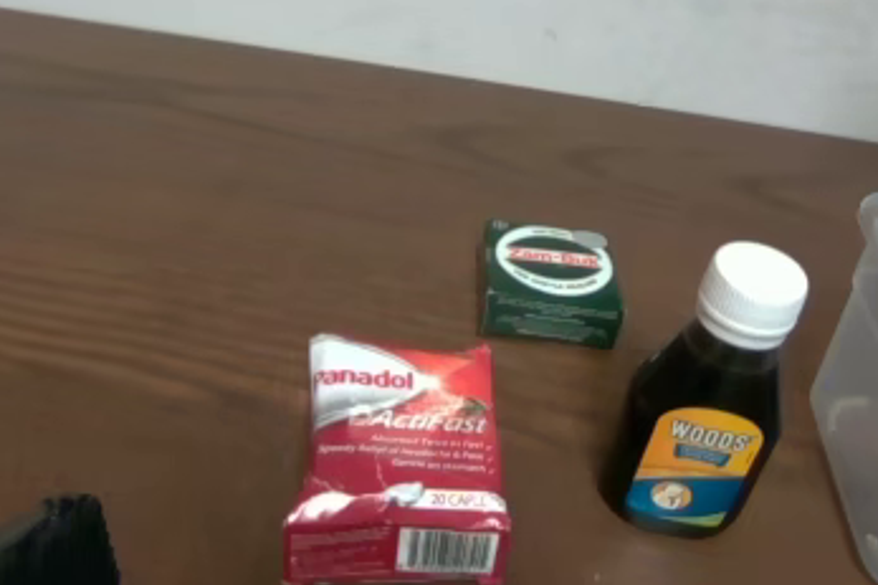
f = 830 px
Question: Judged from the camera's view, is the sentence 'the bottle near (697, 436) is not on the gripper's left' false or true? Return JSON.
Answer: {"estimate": "true"}

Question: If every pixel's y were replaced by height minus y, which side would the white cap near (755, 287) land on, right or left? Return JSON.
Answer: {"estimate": "right"}

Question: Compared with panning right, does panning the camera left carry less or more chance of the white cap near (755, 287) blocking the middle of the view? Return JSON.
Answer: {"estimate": "less"}

